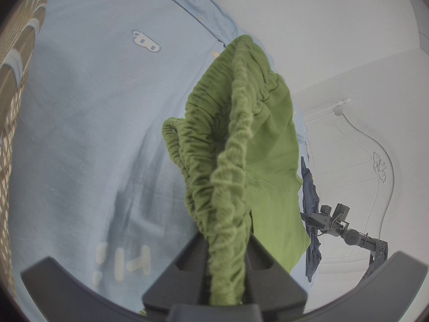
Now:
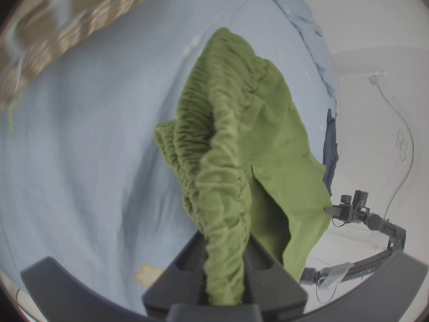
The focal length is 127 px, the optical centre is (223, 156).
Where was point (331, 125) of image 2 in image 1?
[307, 177]
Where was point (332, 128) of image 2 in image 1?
[308, 179]
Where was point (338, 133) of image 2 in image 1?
[313, 174]
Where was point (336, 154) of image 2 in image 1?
[316, 197]
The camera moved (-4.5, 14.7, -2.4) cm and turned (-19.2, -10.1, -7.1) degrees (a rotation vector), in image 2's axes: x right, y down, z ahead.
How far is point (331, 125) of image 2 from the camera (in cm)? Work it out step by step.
Match in image 1: (307, 177)
Lens distortion: too large to triangulate
Estimated depth: about 53.3 cm
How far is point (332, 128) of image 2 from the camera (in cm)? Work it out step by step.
Match in image 1: (308, 179)
Lens distortion: too large to triangulate
Estimated depth: about 54.4 cm
